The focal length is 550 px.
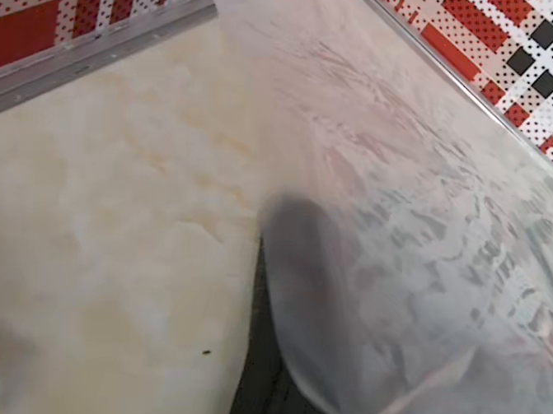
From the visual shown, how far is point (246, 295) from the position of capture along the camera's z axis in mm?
303

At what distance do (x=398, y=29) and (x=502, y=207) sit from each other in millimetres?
191

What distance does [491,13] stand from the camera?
468mm

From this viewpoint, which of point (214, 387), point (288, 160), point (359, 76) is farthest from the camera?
point (359, 76)

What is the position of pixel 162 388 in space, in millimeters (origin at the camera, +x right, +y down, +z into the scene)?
(-48, 75, 266)

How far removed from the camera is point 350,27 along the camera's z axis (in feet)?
1.542

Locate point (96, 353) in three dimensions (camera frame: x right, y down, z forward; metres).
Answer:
(-0.076, 0.058, 0.264)

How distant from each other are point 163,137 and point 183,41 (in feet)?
0.271

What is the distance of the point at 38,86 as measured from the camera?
1.078ft

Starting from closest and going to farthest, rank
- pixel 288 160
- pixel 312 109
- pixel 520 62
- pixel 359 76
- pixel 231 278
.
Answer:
pixel 231 278
pixel 288 160
pixel 312 109
pixel 359 76
pixel 520 62

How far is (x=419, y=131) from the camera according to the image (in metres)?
0.433

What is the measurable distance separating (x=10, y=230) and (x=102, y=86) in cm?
10.0

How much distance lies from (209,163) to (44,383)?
13.8 cm

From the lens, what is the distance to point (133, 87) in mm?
346

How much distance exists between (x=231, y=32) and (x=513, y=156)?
268mm

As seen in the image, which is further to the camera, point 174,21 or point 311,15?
point 311,15

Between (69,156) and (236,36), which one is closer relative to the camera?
(69,156)

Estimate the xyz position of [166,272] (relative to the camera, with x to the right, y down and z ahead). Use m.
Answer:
(-0.052, 0.029, 0.293)

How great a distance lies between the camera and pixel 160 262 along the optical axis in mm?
295

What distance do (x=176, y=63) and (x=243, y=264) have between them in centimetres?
14.0

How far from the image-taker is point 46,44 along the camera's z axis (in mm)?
362

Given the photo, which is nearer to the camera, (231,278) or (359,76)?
(231,278)

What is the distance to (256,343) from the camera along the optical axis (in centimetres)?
28.7
